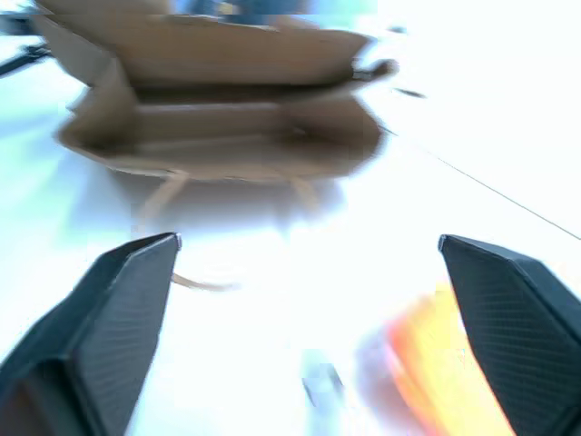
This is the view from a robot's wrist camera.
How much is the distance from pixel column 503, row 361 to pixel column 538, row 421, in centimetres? Around 1.1 cm.
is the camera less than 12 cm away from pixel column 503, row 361 Yes.
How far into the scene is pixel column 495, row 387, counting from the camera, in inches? Around 3.0 in.
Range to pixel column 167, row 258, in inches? Around 3.7 in.
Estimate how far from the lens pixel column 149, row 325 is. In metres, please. Around 0.078 m.
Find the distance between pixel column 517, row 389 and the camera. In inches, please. Around 2.7 in.
